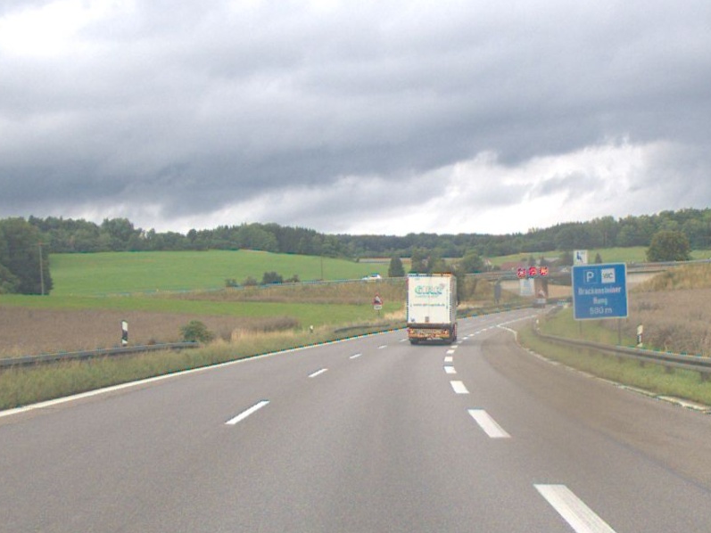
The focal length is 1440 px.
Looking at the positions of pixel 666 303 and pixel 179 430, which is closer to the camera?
pixel 179 430

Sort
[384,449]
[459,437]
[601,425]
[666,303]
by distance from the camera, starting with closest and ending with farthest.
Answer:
1. [384,449]
2. [459,437]
3. [601,425]
4. [666,303]

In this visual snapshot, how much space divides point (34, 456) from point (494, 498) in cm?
591

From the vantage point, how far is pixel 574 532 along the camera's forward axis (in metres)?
10.5

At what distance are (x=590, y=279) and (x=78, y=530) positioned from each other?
56.8 meters

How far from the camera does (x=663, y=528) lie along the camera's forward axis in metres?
10.8

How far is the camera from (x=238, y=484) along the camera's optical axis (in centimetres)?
1355

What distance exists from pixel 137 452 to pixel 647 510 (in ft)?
22.5

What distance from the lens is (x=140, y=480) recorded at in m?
13.7

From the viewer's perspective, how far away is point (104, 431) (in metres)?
19.5

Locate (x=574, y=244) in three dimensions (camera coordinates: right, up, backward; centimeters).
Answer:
(1000, 94, -6576)

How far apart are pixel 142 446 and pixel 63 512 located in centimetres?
600

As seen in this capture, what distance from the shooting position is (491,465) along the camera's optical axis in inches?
604

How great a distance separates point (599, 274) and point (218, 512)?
183ft

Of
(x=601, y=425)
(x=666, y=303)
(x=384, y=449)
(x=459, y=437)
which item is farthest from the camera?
(x=666, y=303)

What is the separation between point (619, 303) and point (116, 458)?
170 ft

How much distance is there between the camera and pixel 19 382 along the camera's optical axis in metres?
26.1

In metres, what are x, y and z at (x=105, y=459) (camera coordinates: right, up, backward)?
(-2.74, -2.02, -15.86)

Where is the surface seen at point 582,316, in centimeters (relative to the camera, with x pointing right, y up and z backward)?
(1041, -222, -6586)

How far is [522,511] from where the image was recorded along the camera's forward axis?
38.6 feet

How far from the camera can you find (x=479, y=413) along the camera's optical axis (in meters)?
24.1

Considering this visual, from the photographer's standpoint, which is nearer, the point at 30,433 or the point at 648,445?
the point at 648,445
